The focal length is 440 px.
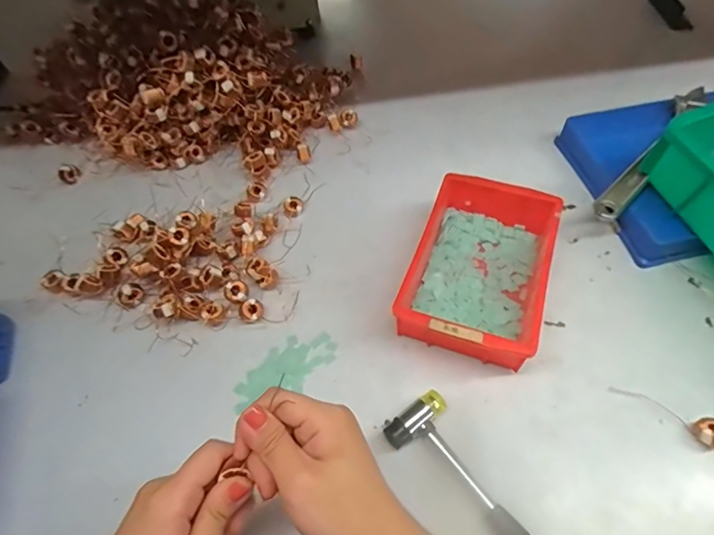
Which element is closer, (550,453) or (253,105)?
(550,453)

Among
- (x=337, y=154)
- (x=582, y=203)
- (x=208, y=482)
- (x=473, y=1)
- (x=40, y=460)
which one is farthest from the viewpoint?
(x=473, y=1)

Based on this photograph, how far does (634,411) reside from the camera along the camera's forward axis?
401 mm

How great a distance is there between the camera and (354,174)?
0.608m

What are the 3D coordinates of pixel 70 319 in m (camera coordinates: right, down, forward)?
(-0.312, 0.057, 0.494)

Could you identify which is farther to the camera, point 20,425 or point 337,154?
point 337,154

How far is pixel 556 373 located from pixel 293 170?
1.321 feet

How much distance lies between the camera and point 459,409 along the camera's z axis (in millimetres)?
404

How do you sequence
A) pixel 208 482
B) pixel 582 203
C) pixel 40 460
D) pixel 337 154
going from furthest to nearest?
pixel 337 154 → pixel 582 203 → pixel 40 460 → pixel 208 482

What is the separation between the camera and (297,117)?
60.6 cm

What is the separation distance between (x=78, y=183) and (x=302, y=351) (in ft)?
1.375

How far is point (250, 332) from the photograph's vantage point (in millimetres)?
474

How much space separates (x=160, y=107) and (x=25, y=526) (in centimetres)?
44.2

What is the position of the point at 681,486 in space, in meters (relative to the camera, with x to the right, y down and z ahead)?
(0.277, 0.187, 0.363)

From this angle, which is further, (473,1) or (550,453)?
(473,1)

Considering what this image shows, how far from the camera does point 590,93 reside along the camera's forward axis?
0.639 m

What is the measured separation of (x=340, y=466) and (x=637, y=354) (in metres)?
0.347

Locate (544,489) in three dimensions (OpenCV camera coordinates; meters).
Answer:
(0.159, 0.188, 0.364)

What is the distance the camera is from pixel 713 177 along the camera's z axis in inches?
16.32

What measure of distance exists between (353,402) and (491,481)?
14.0 cm

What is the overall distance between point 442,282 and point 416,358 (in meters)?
0.093

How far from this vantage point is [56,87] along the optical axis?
2.116 ft

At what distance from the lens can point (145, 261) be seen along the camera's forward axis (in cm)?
48.3
